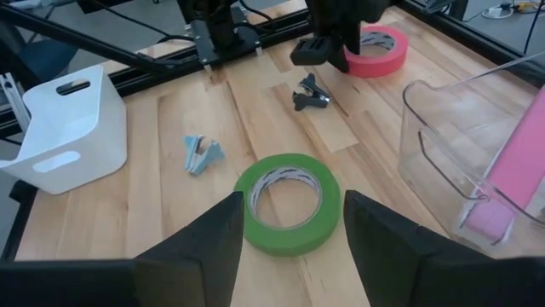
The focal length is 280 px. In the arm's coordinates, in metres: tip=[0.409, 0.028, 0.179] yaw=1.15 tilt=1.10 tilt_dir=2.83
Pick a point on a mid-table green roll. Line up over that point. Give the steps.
Mid-table green roll: at (289, 203)
Spot straight below the gripper: below the picture
Offset right in the picture ≈ -0.026 m
Offset up in the picture ≈ 0.118 m
Picture right, in the arm's axes = (cos(yaw), sin(yaw)) = (cos(1.15), sin(1.15)) = (0.408, 0.913)
Picture up, in the arm's axes = (-sin(yaw), cos(yaw)) = (-0.913, 0.408)
Move = offset right × picture right + offset up × picture up = -0.026 × (0.408, 0.913) + 0.118 × (-0.913, 0.408) = (-0.118, 0.024) m
New position = tip + move = (0.409, 0.028) + (-0.118, 0.024) = (0.291, 0.052) m
Distance to move = √((-0.118)² + 0.024²) = 0.120 m
Already lined up (within 0.02 m)? 0.120 ≥ 0.02, so no
